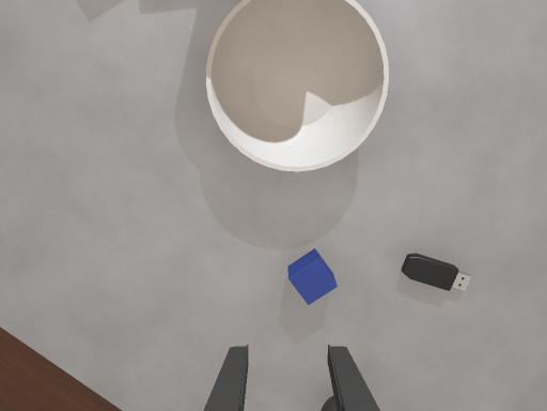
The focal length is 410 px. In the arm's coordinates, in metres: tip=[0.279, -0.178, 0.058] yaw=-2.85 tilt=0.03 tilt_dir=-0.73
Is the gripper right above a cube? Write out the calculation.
Cube: pixel (311, 276)
Spot straight below the gripper: (285, 237)
Gap right in the image ~ 0.018 m
Gap up in the image ~ -0.020 m
Image right, in the arm's axes = (cos(yaw), sin(yaw)) = (cos(-2.85), sin(-2.85)) = (-0.958, -0.287)
Image up, in the arm's axes = (-sin(yaw), cos(yaw)) = (0.287, -0.958)
Move = gap right * image right + gap up * image up = 0.018 * (-0.958, -0.287) + (-0.020) * (0.287, -0.958) = (-0.023, 0.014) m
Target = tip + move = (0.279, -0.178) + (-0.023, 0.014) = (0.256, -0.164) m
Length of the move = sqrt((-0.023)**2 + 0.014**2) = 0.027 m
Lined up (within 0.02 m)? 0.027 >= 0.02, so no
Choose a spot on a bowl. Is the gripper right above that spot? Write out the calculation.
Bowl: pixel (297, 80)
Spot straight below the gripper: (285, 237)
Gap right in the image ~ 0.008 m
Gap up in the image ~ 0.110 m
Image right, in the arm's axes = (cos(yaw), sin(yaw)) = (cos(-2.85), sin(-2.85)) = (-0.958, -0.287)
Image up, in the arm's axes = (-sin(yaw), cos(yaw)) = (0.287, -0.958)
Move = gap right * image right + gap up * image up = 0.008 * (-0.958, -0.287) + 0.110 * (0.287, -0.958) = (0.024, -0.108) m
Target = tip + move = (0.279, -0.178) + (0.024, -0.108) = (0.303, -0.286) m
Length of the move = sqrt(0.024**2 + (-0.108)**2) = 0.111 m
Lined up (within 0.02 m)? 0.111 >= 0.02, so no
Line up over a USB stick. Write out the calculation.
USB stick: pixel (434, 272)
Spot straight below the gripper: (285, 237)
Gap right in the image ~ 0.107 m
Gap up in the image ~ -0.023 m
Image right, in the arm's axes = (cos(yaw), sin(yaw)) = (cos(-2.85), sin(-2.85)) = (-0.958, -0.287)
Image up, in the arm's axes = (-sin(yaw), cos(yaw)) = (0.287, -0.958)
Move = gap right * image right + gap up * image up = 0.107 * (-0.958, -0.287) + (-0.023) * (0.287, -0.958) = (-0.109, -0.009) m
Target = tip + move = (0.279, -0.178) + (-0.109, -0.009) = (0.170, -0.187) m
Length of the move = sqrt((-0.109)**2 + (-0.009)**2) = 0.109 m
Lined up before the move (within 0.02 m)? 0.109 >= 0.02, so no
